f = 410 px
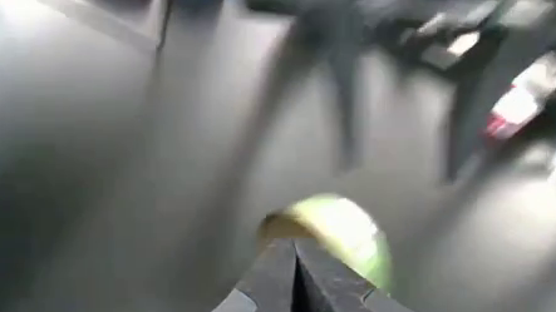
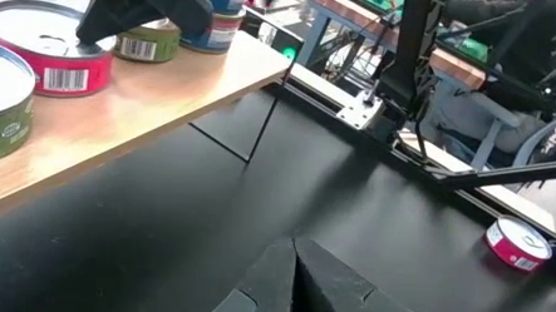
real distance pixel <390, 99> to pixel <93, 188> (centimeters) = 48.1
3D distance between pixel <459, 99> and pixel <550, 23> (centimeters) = 46.2
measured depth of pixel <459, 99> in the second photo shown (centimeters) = 203.1
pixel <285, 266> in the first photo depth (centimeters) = 8.4
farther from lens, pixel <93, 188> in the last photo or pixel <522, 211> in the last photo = pixel <522, 211> in the last photo
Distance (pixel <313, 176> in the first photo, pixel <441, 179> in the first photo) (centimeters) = 15.3
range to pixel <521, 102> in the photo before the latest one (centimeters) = 55.2
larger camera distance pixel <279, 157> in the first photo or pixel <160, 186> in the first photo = pixel <279, 157> in the first photo
